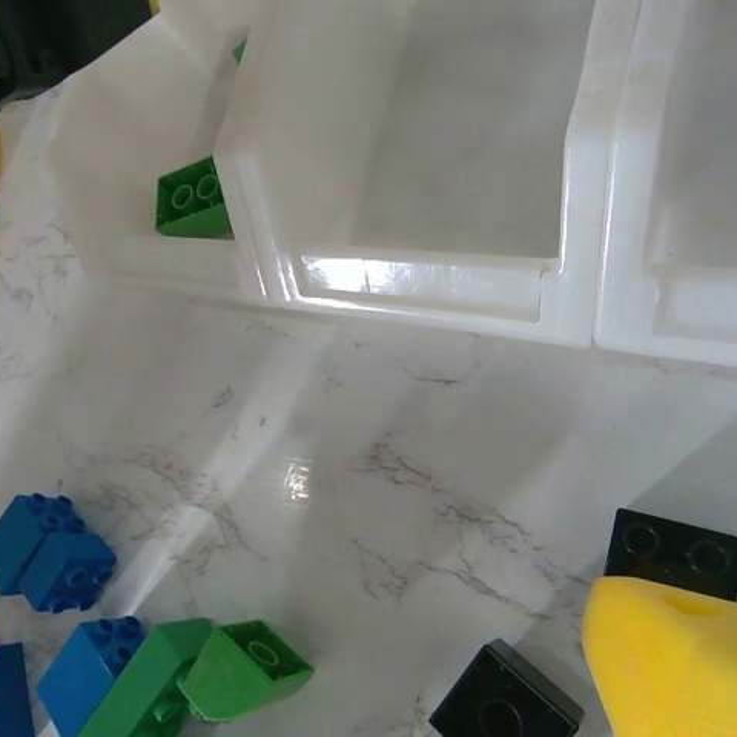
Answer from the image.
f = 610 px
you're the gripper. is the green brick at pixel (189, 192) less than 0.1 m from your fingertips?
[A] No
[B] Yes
[A]
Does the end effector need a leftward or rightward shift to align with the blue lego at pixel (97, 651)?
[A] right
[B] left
[B]
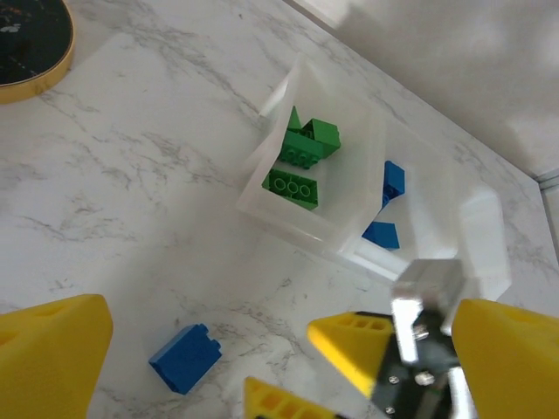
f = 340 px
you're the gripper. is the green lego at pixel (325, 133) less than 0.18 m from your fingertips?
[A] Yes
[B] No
[B]
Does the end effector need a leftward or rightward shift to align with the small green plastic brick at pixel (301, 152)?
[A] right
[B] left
[A]
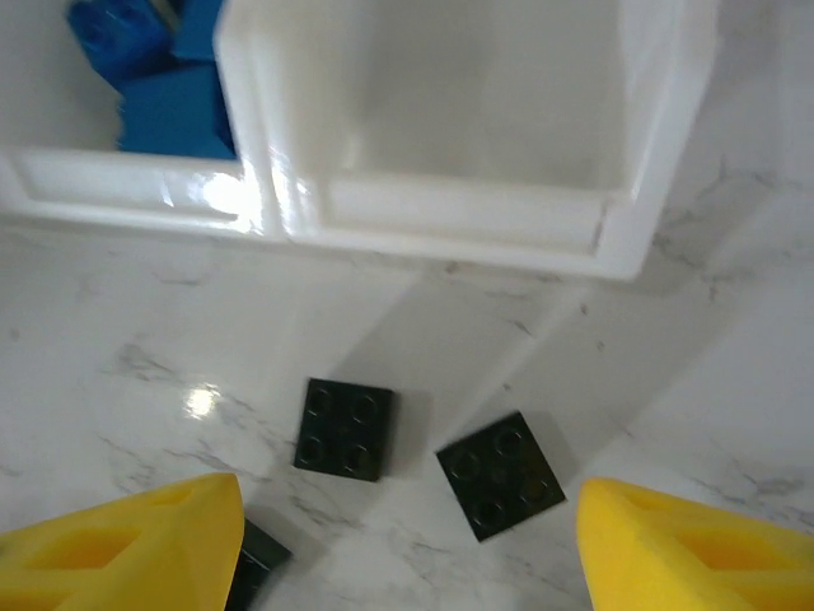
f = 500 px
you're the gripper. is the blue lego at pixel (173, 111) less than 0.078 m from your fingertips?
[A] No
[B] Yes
[A]
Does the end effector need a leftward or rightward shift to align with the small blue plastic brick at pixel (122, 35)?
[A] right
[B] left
[B]
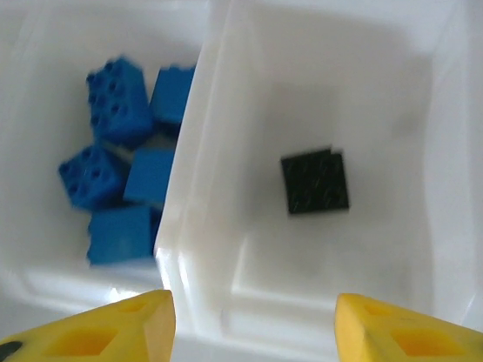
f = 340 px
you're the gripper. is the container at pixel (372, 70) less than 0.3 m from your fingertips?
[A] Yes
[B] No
[A]
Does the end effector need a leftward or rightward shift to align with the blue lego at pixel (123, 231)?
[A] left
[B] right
[A]
